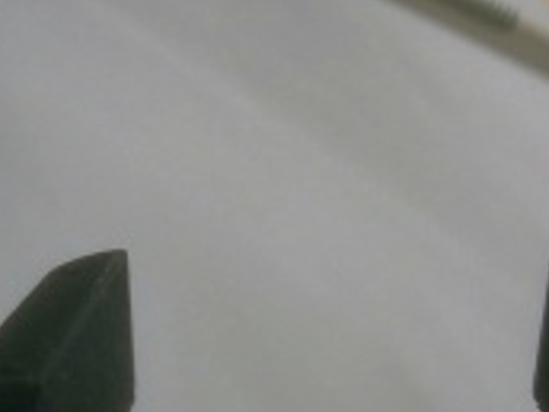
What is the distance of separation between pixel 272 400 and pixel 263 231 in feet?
0.23

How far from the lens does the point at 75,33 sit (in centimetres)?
30.1

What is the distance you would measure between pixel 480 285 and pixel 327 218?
7.1 centimetres

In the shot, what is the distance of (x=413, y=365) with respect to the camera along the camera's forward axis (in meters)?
0.25

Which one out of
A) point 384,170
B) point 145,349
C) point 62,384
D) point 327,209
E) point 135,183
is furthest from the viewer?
point 384,170

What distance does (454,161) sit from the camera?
340 mm

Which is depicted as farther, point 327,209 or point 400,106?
point 400,106

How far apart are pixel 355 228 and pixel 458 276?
0.05 m

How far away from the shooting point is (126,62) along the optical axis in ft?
0.99

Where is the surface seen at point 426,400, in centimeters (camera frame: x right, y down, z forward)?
(5.3, 6.8, 23.9)

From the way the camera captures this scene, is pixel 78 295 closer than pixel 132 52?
Yes

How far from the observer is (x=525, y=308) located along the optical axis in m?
0.29

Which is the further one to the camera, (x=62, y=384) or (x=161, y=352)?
(x=161, y=352)

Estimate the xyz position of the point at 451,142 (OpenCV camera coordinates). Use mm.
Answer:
(88, -32, 350)

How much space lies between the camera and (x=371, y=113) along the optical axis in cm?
34.1

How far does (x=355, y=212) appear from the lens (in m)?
0.29

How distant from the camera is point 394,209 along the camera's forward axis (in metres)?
0.30

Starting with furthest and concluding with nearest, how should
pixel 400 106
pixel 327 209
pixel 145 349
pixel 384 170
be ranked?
pixel 400 106 > pixel 384 170 > pixel 327 209 > pixel 145 349

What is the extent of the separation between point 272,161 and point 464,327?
0.336 feet

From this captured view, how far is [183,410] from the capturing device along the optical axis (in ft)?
0.67

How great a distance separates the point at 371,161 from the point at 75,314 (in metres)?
0.25

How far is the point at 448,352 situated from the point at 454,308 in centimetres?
2.3

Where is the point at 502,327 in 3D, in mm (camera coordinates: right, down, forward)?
(92, 49, 278)
